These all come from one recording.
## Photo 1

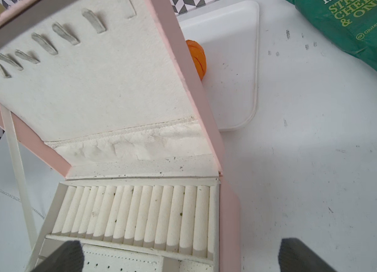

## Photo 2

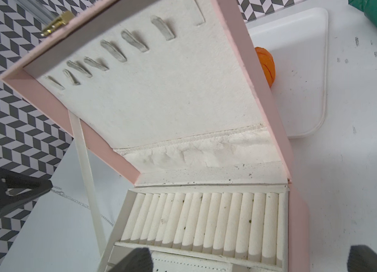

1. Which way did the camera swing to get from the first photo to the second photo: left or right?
left
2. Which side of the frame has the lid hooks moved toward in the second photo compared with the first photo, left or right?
right
